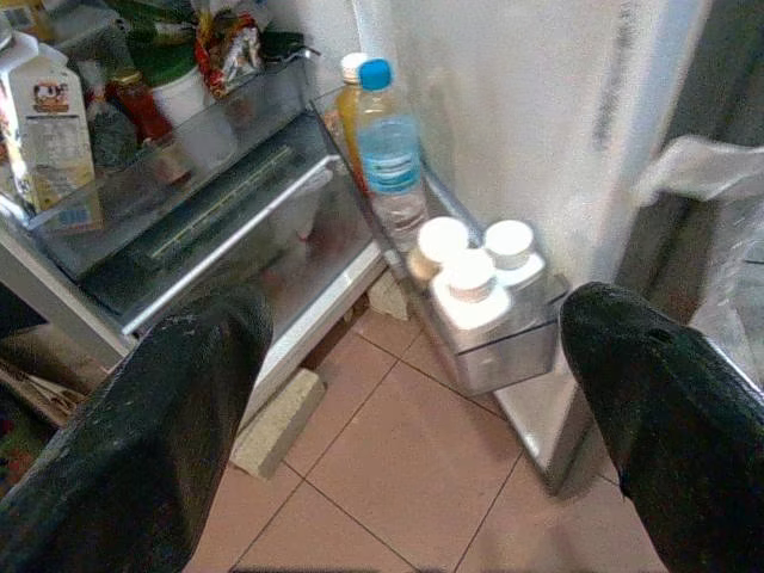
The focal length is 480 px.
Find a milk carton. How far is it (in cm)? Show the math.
Location: (48, 125)
Opposite edges: (30, 37), (56, 202)
Size in the image = √((56 - 30)² + (202 - 37)²) = 167 px
True size ≈ 17.6 cm
Distance from the camera = focal length · true size / size in the image = 480 · 17.6 / 167 = 50.6 cm
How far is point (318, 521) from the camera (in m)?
0.785
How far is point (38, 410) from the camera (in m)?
0.705
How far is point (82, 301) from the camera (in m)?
0.529
